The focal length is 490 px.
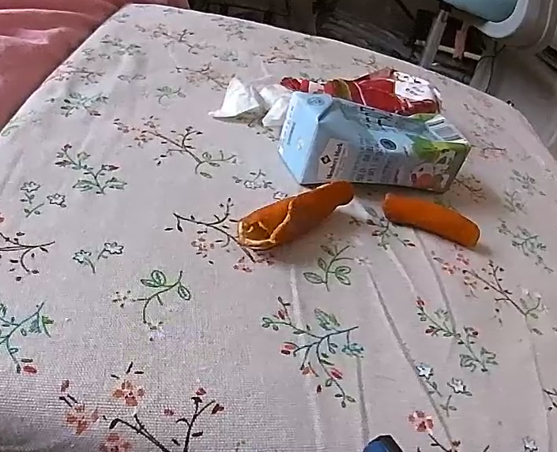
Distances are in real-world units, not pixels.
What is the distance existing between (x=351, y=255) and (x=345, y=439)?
110mm

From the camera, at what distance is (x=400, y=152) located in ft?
0.965

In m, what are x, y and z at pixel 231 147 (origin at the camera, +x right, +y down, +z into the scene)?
(-0.029, -0.051, 0.313)

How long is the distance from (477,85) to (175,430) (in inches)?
55.62

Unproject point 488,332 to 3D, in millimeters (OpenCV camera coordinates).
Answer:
(116, 52, 243)

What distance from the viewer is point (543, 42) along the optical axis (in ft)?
2.535

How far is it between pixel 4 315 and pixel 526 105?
1227 millimetres

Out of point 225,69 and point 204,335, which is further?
point 225,69

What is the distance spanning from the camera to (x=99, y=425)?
0.488ft

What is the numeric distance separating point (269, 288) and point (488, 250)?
0.169m

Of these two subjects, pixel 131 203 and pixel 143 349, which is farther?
pixel 131 203

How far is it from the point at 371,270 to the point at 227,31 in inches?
13.26

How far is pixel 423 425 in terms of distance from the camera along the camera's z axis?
0.184m

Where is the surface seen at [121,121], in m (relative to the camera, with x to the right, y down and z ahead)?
(-0.100, -0.071, 0.305)

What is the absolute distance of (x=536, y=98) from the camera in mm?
1045

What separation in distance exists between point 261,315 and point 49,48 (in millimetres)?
300

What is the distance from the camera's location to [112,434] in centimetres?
14.9

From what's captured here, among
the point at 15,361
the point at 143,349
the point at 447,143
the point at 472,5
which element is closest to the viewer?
the point at 15,361

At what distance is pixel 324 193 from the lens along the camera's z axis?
26.1cm

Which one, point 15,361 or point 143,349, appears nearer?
point 15,361

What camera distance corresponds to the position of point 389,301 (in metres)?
0.239

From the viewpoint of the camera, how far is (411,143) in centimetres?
30.4

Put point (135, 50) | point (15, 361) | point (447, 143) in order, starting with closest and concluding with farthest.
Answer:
point (15, 361) → point (447, 143) → point (135, 50)
